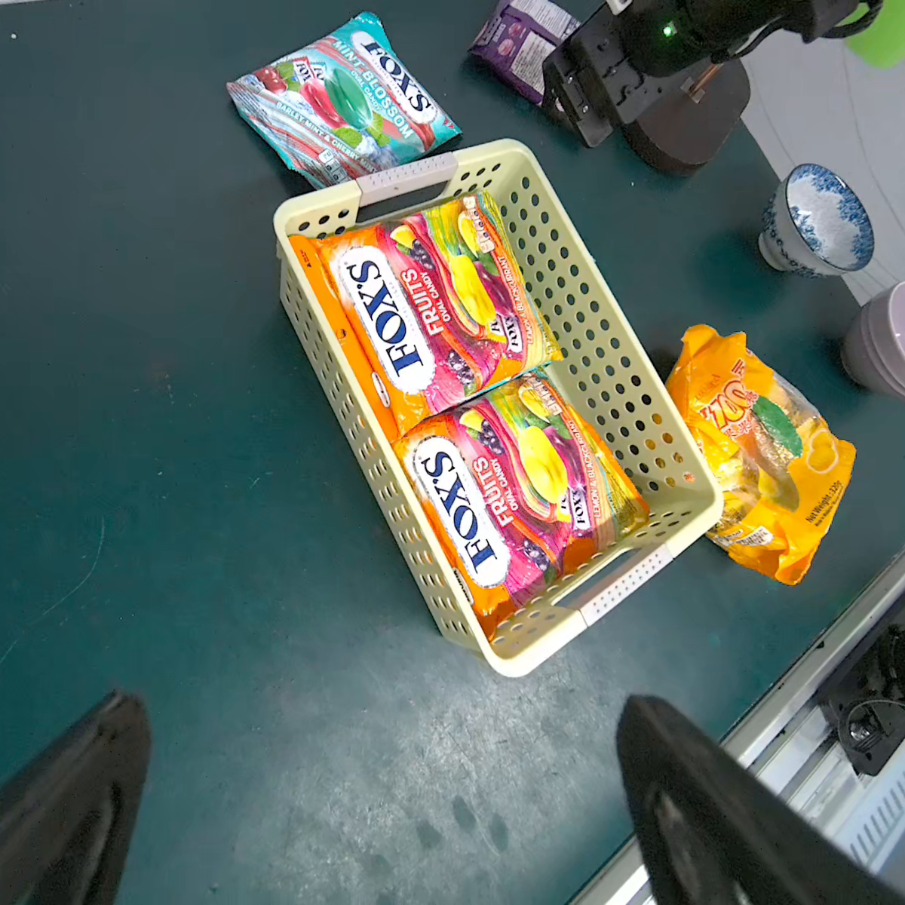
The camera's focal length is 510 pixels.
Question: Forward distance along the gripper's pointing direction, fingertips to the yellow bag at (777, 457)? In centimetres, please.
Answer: 30 centimetres

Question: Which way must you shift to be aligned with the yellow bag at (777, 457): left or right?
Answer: right

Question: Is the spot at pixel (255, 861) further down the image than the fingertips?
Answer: yes

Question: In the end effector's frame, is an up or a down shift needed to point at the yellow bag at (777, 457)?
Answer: down

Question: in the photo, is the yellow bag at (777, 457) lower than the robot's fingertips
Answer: no

